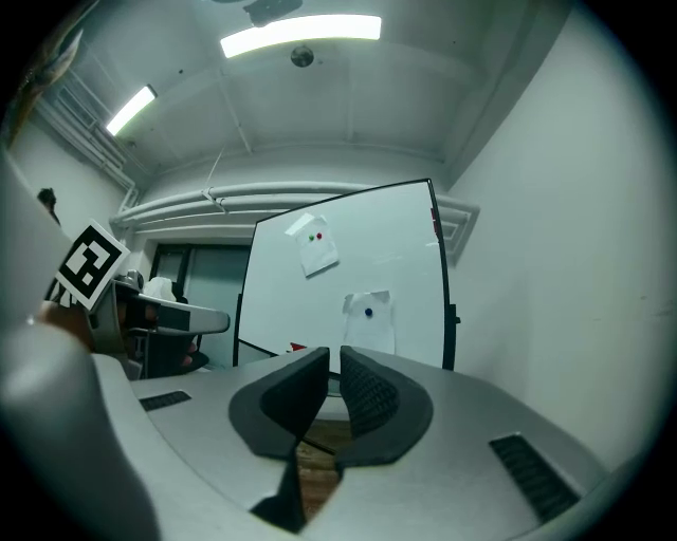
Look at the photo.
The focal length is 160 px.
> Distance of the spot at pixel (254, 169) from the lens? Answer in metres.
That's 1.886 m.
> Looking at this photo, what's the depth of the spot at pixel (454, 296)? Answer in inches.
59.9 in, roughly.
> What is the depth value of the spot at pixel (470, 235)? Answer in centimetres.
Roughly 134.5 cm.
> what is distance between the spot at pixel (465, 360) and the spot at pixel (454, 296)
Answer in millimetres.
They're about 687 mm apart.
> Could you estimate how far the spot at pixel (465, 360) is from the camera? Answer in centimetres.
Maybe 110.3 cm.
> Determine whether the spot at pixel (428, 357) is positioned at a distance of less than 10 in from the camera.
no
